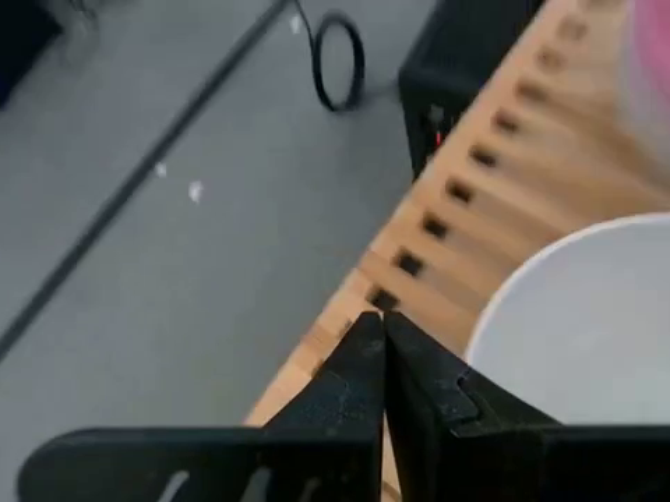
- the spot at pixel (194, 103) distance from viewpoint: 1.64 metres
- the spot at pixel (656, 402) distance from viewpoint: 0.18 metres
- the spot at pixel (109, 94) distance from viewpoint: 1.77 metres
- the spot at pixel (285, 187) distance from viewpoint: 1.46 metres
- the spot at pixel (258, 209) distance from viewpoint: 1.46 metres
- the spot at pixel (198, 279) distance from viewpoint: 1.44 metres
